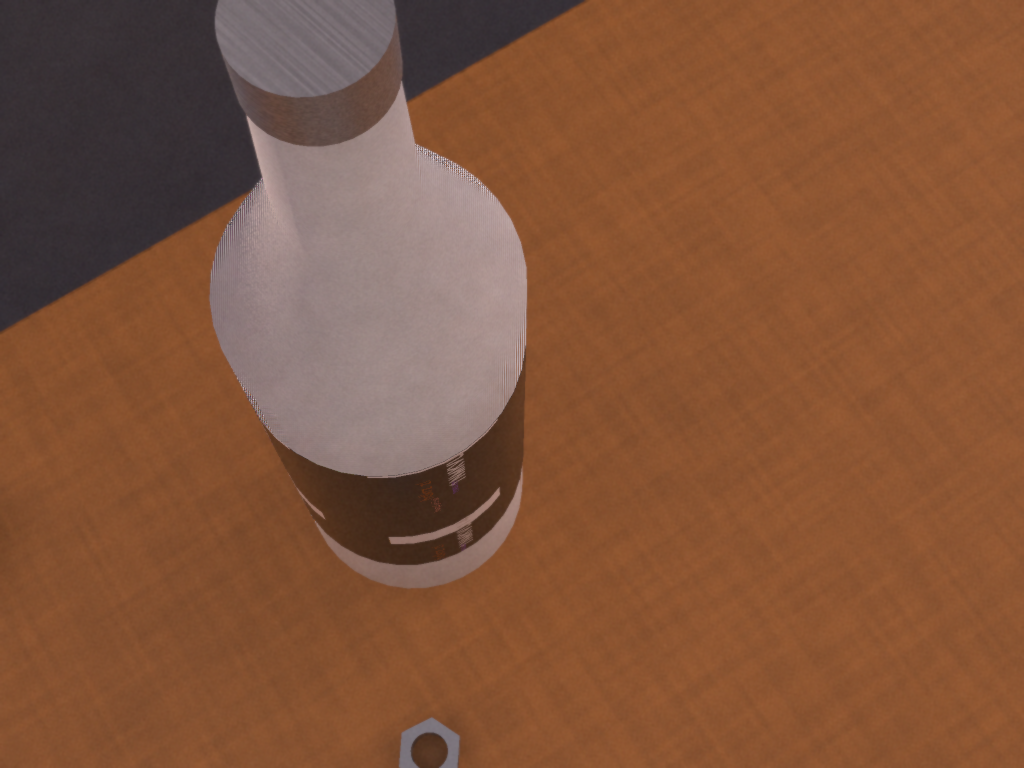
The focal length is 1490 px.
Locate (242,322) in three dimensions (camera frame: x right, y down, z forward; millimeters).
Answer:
(-61, -14, 336)

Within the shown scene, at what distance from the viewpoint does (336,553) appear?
0.517 meters

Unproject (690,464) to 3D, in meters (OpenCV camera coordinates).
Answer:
(0.064, 0.029, 0.534)

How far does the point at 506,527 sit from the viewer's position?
51.2 centimetres

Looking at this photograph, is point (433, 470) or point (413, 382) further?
point (433, 470)

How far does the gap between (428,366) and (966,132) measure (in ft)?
1.072

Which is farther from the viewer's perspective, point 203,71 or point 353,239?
point 203,71

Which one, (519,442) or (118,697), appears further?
(118,697)

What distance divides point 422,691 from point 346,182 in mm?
275

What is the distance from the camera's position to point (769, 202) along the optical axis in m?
0.567

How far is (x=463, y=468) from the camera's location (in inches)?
15.56

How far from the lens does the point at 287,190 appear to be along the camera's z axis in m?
0.280

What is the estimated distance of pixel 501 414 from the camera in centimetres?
38.4

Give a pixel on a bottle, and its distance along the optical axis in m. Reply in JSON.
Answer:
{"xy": [370, 298], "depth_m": 0.311}

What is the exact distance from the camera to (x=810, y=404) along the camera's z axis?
542 mm

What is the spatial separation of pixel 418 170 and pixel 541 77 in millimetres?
299

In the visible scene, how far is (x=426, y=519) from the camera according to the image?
1.402 ft

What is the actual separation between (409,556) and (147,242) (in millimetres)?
725
